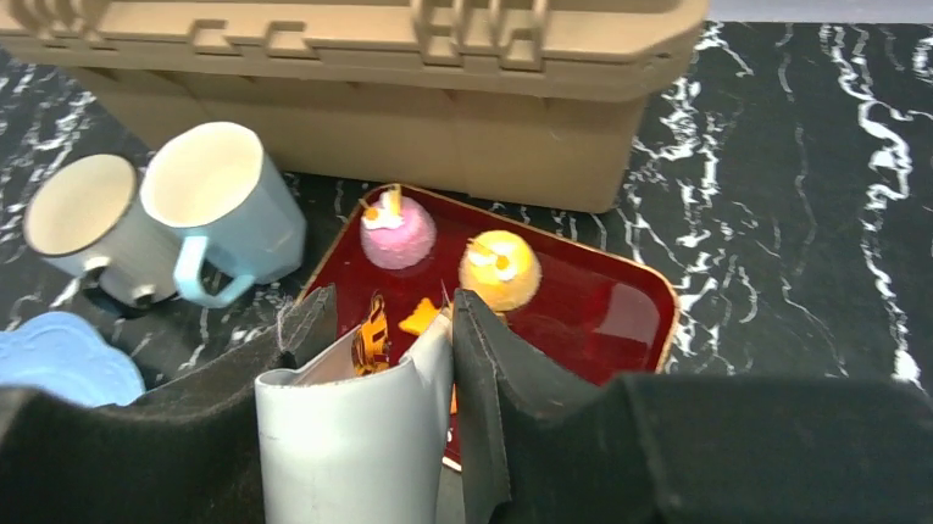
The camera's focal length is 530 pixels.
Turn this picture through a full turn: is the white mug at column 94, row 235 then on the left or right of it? Left
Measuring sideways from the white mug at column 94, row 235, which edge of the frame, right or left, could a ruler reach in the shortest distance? Left
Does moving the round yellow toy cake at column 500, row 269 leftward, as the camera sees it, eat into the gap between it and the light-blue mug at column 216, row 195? Yes
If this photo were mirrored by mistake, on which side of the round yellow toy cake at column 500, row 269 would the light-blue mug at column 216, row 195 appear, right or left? Right
